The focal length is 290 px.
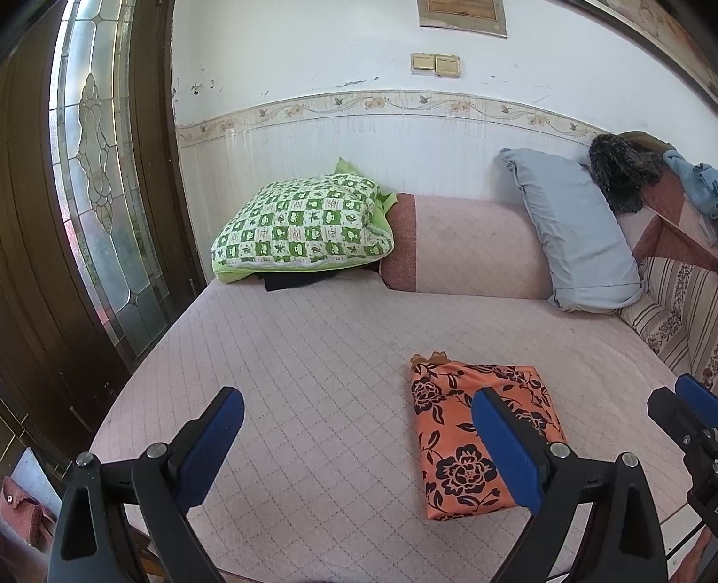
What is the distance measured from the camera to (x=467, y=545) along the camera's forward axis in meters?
0.239

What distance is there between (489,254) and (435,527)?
0.703m

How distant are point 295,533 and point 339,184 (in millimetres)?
807

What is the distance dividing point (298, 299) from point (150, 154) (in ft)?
2.839

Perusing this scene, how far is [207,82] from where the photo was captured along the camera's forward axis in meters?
0.868

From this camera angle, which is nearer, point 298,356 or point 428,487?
point 428,487

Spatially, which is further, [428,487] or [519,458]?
[428,487]

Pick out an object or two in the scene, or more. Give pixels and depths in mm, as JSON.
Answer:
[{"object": "pink bed", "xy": [286, 361], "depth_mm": 555}]

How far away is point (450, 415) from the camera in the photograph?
37.1 cm

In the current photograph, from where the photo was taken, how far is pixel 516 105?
30.78 inches

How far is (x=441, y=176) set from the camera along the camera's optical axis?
0.972 metres

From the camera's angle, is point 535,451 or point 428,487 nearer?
point 535,451

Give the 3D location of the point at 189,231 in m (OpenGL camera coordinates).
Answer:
(-0.747, 0.274, -1.102)

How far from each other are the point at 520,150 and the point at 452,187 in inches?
11.82

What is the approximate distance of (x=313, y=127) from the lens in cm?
94.9

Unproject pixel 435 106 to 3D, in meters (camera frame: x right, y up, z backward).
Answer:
(0.270, 0.660, -0.851)

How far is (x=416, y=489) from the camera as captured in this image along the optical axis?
32.2 centimetres

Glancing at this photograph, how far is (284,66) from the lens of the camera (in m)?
0.832
